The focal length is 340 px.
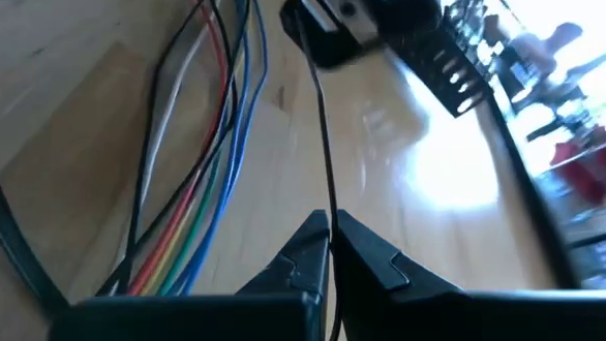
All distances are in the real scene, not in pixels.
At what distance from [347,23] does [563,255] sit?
0.357 meters

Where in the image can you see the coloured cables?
(209, 147)

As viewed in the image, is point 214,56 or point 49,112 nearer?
point 49,112

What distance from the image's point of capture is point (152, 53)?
0.473ft

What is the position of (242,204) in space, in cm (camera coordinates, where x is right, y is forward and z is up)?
(-2.5, 13.8, -1.4)

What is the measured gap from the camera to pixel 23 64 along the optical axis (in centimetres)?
10.8

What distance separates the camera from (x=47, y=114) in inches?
4.14

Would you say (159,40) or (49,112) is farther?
(159,40)

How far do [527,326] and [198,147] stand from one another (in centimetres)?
12.4

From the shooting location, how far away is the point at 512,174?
0.423 meters

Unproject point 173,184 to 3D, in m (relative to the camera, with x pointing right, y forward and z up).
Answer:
(-0.047, 0.122, -0.005)

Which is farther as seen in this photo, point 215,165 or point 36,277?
point 215,165

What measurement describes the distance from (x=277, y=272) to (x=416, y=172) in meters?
0.210

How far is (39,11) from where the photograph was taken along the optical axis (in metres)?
0.120

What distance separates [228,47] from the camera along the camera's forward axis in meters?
0.179

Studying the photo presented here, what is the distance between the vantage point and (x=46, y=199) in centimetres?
9.4

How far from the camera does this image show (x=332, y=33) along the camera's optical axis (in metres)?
0.144

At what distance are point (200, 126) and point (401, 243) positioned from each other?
13.1cm
